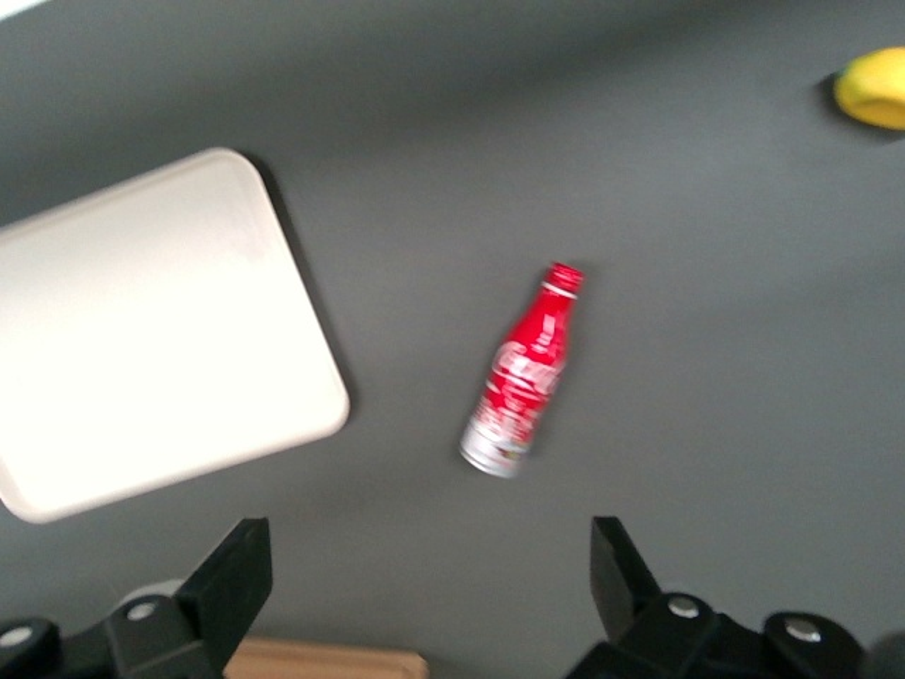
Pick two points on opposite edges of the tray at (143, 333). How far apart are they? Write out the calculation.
Real size ≈ 27.8 cm
Edges: (95, 194), (183, 478)
Size in pixels = √((183 - 95)² + (478 - 194)²) = 297 px
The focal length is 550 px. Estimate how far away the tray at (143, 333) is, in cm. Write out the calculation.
Distance = focal length × real size / size in pixels = 550 × 27.8 / 297 = 51.5 cm
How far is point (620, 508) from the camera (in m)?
0.526
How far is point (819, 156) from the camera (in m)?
0.449
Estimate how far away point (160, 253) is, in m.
0.492
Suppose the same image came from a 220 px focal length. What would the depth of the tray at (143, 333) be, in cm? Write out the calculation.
Distance = focal length × real size / size in pixels = 220 × 27.8 / 297 = 20.6 cm
